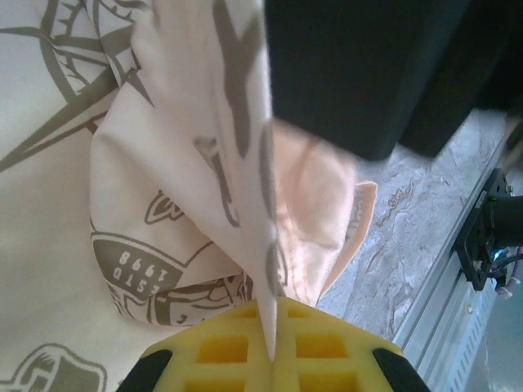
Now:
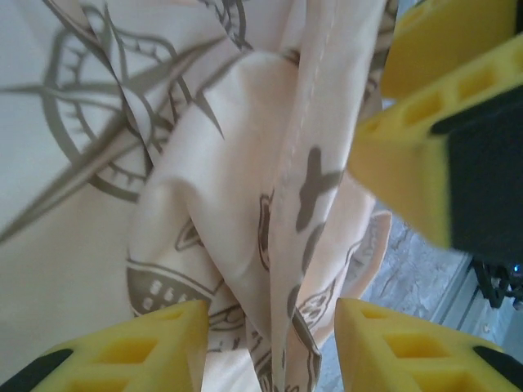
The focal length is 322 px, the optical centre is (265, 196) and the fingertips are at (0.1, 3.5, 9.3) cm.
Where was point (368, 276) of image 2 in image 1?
[354, 247]
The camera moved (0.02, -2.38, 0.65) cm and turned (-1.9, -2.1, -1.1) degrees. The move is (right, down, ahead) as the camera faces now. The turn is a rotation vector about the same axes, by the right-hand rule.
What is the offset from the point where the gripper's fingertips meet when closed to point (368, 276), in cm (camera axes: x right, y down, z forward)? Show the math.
In image 1: (354, 247)
Lens distortion: small
Without the rotation = (354, 247) rotated by (1.9, 2.1, 1.1) degrees = (365, 238)
Shift in y = 238 - 276 = -38 px
Pixels from centre = 238 - 196 = 42 px
Depth = (focal length * move down - pixels from centre * move ahead) / shift = (322 * (-2.38) - 42 * 0.65) / (-38) = (-766.36 - 27.3) / (-38) = -793.66 / (-38) = 20.9 cm
Right of the camera = (x - centre x) * depth / focal length = (368 - 265) * 20.9 / 322 = 6.7 cm
Down from the camera = (y - centre y) * depth / focal length = (276 - 196) * 20.9 / 322 = 5.2 cm
From the fingertips = (right, down, depth) - fingertips = (6.7, 5.2, 20.9) - (0.1, 3.5, 9.3) = (6.6, 1.7, 11.6) cm
Between the fingers? no
